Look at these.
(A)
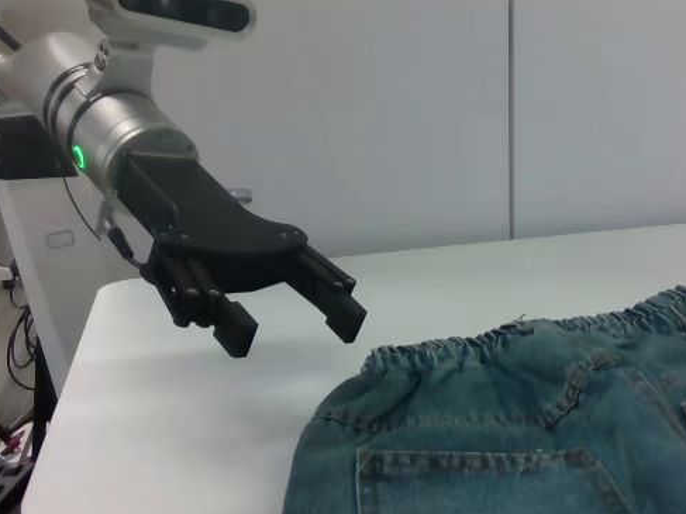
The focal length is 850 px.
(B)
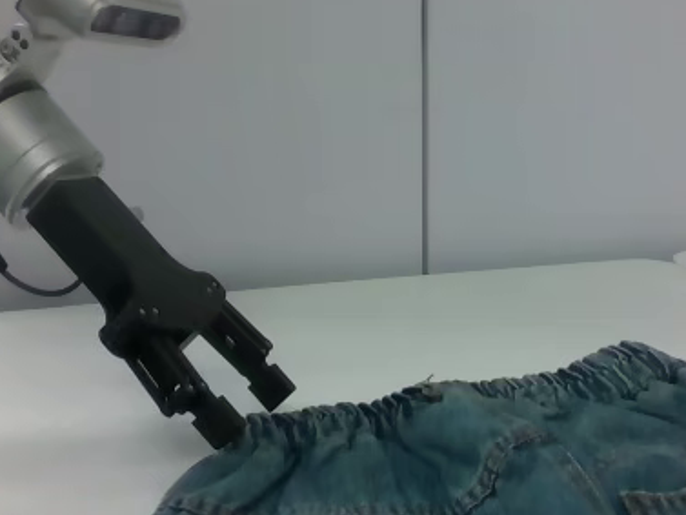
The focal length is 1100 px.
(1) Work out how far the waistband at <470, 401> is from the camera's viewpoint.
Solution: 52.9 cm
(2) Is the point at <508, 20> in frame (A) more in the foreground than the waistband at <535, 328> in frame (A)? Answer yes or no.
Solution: No
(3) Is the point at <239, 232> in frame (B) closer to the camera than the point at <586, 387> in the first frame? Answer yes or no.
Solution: No
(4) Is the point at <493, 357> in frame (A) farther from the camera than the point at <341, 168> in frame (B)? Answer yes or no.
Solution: No
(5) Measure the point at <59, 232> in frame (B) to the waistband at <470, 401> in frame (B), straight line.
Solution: 21.0 cm
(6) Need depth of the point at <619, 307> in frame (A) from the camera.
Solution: 61.6 cm
